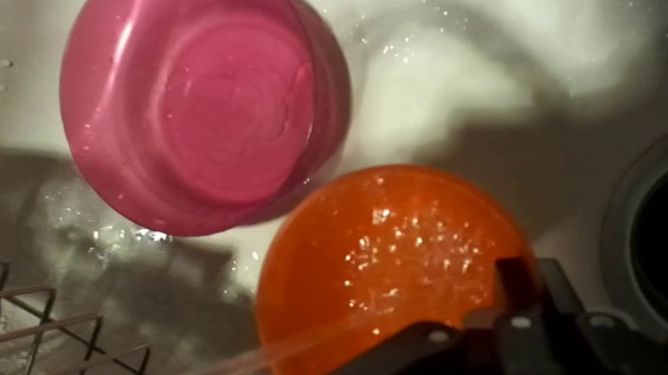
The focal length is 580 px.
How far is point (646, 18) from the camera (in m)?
0.25
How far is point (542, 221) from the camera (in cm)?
26.7
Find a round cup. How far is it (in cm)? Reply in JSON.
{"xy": [206, 100], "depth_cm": 29.2}
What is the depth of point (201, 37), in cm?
28.8
